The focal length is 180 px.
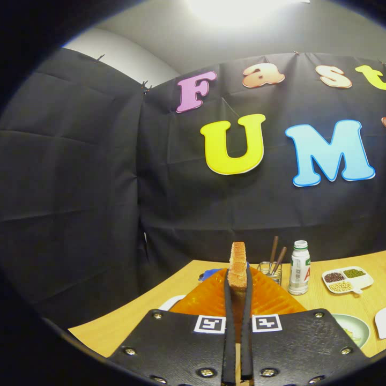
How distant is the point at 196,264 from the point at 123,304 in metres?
0.576

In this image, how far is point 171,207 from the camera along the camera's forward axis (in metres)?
0.886

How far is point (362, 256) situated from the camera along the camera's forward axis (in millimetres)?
406

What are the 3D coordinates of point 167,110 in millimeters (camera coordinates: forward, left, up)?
(937, 183, 556)

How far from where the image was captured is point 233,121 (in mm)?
730

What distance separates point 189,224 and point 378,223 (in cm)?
85.2

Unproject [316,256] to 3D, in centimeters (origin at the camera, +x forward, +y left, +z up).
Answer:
(52.0, -46.9, -29.5)

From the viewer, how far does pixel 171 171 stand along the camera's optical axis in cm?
88.3

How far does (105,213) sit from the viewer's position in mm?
829

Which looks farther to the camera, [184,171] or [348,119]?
[184,171]

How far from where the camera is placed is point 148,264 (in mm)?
997

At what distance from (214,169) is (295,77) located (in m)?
0.676

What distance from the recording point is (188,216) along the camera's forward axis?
0.831 metres

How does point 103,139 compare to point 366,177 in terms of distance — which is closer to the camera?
point 366,177

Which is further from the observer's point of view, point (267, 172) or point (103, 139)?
point (103, 139)

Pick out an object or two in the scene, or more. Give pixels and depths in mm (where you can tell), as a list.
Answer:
- orange ribbed tray (267, 300): 76 mm
- white bottle (299, 268): 351 mm
- pale green bowl (354, 328)

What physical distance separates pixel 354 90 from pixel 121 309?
4.515 ft

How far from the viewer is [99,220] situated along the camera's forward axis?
79.1 cm
